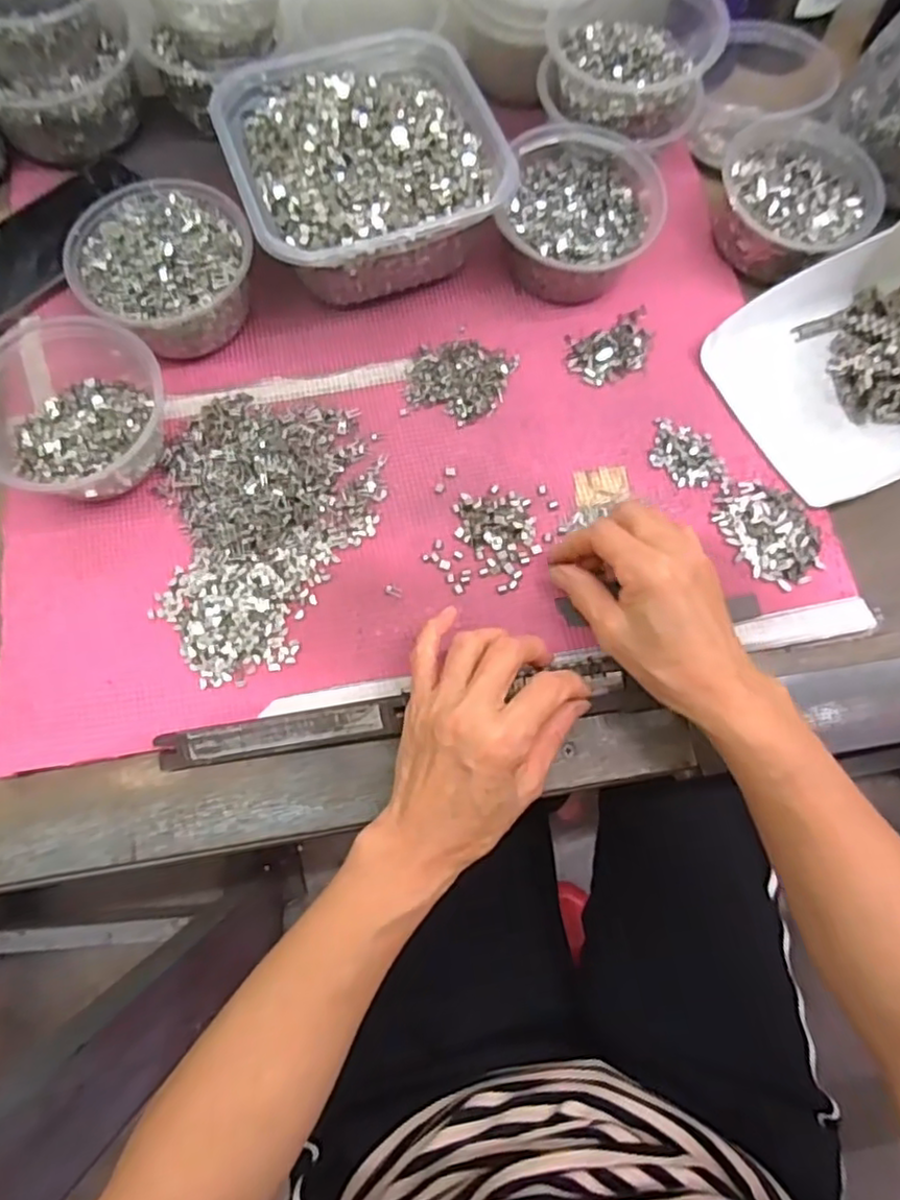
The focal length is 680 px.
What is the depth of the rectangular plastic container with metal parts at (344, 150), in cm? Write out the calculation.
Opposite edges: (242, 207), (493, 115)
Physical size ~ 18.9 cm
Size in pixels = sqrt((493 - 242)**2 + (207 - 115)**2) = 267 px
Depth = focal length * physical size / size in pixels = 680 * 18.9 / 267 = 48.1 cm
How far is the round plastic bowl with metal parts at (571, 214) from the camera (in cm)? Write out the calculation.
Opposite edges: (580, 123), (580, 304)
Physical size ~ 12.7 cm
Size in pixels = 304 - 123 = 181 px
Depth = focal length * physical size / size in pixels = 680 * 12.7 / 181 = 47.7 cm
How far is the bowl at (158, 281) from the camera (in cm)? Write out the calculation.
Opposite edges: (63, 269), (250, 269)
Physical size ~ 12.6 cm
Size in pixels = 250 - 63 = 187 px
Depth = focal length * physical size / size in pixels = 680 * 12.6 / 187 = 45.8 cm
